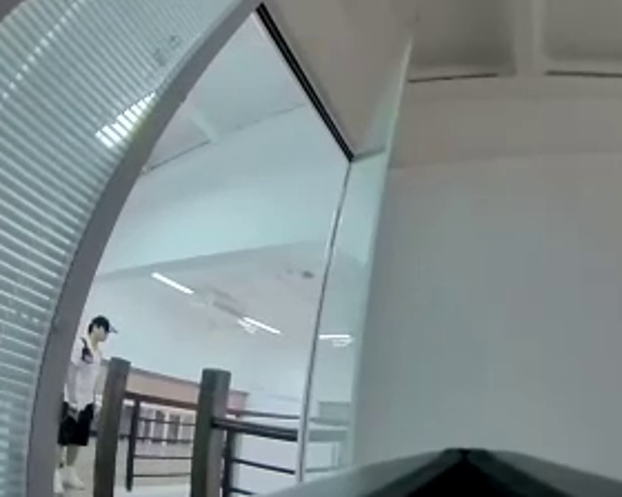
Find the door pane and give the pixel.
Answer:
(334, 351)

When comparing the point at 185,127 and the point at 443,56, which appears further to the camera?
the point at 185,127

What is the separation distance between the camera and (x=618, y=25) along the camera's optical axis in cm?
146.3

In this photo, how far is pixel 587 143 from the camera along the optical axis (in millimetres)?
1496

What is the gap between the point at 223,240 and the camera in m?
2.821

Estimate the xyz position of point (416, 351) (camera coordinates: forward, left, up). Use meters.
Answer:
(1.370, -0.432, -0.451)

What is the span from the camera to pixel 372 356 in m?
1.474

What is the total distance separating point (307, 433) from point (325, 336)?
1.291 ft

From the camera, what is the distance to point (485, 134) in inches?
75.21

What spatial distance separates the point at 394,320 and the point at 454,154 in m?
1.131

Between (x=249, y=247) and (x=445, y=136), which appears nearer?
(x=445, y=136)

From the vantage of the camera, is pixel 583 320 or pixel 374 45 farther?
pixel 374 45

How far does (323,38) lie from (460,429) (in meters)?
1.800

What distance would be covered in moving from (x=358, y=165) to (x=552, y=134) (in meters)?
1.222

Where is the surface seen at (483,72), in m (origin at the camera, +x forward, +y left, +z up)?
(2.260, -1.206, 1.444)

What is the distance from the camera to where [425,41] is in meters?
2.332

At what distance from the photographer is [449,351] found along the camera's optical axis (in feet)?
4.236

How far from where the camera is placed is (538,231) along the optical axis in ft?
4.330
